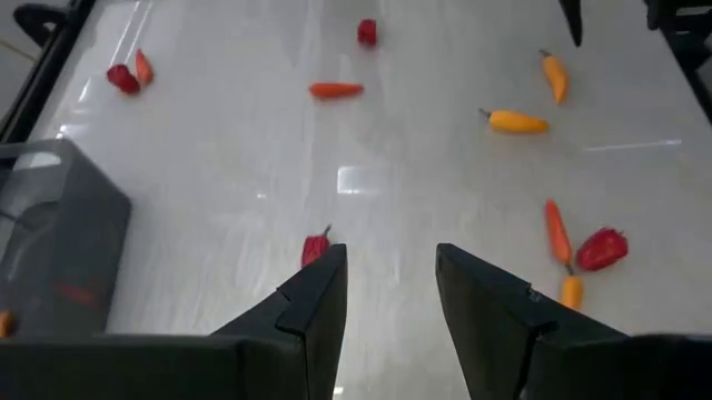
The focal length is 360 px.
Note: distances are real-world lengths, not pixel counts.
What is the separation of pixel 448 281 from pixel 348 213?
23.5 cm

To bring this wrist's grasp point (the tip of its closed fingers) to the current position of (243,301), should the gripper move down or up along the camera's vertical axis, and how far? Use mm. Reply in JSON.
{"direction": "down", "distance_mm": 64}

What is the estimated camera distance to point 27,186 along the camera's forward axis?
1.130ft

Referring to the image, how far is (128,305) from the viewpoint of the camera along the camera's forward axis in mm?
313

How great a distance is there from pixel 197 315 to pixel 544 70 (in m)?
0.41

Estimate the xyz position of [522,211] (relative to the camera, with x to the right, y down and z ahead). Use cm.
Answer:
(14.2, 0.7, 31.2)

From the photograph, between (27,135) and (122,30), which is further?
(122,30)

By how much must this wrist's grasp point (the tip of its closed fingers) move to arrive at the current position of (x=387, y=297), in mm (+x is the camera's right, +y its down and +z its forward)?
(13, 57, 183)

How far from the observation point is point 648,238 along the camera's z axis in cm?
29.0

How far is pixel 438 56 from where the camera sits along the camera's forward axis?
0.41 metres

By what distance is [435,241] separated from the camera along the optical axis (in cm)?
30.9

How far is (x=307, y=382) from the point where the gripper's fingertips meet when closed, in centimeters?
5.1

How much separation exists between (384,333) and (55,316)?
239 millimetres

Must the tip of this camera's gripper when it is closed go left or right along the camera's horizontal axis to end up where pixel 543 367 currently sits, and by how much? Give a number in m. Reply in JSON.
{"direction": "right", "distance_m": 0.019}

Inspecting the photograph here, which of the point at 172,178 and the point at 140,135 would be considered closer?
the point at 172,178

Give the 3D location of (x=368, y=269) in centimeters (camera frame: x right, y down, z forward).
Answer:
(0.8, 5.6, 30.5)

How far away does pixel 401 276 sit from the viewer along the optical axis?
0.981ft

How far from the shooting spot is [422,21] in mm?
433

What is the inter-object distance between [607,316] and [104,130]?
528 millimetres

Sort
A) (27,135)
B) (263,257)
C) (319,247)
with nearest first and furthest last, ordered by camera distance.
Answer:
1. (319,247)
2. (263,257)
3. (27,135)

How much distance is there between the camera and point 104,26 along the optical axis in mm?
498

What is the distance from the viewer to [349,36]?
43.6 centimetres

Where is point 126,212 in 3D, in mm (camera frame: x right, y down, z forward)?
(-226, 9, 347)

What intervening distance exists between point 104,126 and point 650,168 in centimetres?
56.5

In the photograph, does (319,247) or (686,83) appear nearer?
(319,247)

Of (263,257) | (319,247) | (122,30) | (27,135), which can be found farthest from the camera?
(122,30)

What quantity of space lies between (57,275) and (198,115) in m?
0.21
